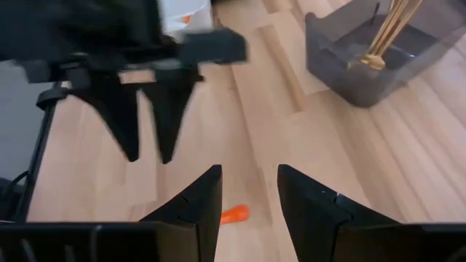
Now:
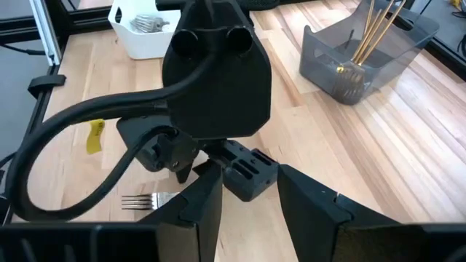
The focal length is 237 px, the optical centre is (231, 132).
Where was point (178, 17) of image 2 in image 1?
[172, 10]
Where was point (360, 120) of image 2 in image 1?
[375, 125]
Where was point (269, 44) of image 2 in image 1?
[273, 31]
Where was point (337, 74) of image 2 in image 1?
[348, 70]
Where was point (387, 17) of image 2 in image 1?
out of view
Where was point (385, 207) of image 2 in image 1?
hidden
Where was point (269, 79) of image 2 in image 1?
moved
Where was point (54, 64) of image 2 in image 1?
hidden
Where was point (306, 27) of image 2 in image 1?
[309, 14]
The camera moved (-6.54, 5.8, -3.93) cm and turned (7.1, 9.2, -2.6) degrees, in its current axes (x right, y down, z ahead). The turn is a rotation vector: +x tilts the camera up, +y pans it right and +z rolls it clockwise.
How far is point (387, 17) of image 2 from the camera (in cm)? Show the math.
In image 1: out of view, so can't triangulate
Estimated depth ≈ 40.9 cm
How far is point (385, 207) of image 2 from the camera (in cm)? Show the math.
In image 1: hidden, so can't triangulate
Estimated depth ≈ 28.5 cm
